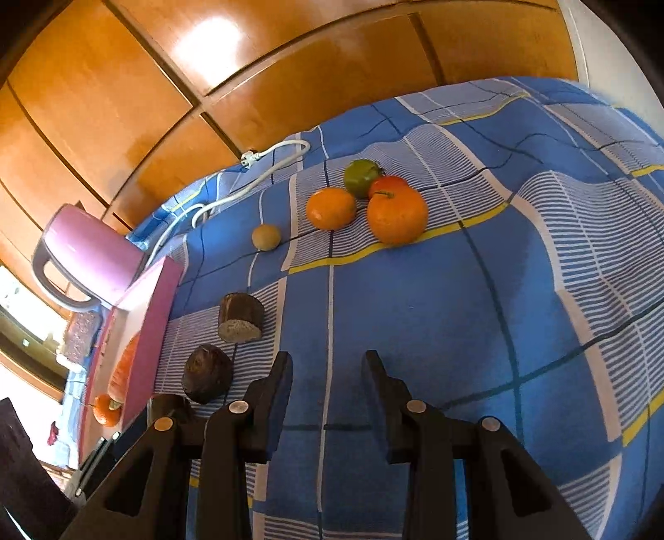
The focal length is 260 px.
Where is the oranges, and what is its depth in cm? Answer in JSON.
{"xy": [330, 207], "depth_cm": 18.4}
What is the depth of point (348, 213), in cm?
18.5
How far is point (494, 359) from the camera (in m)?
0.087
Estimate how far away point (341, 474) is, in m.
0.093
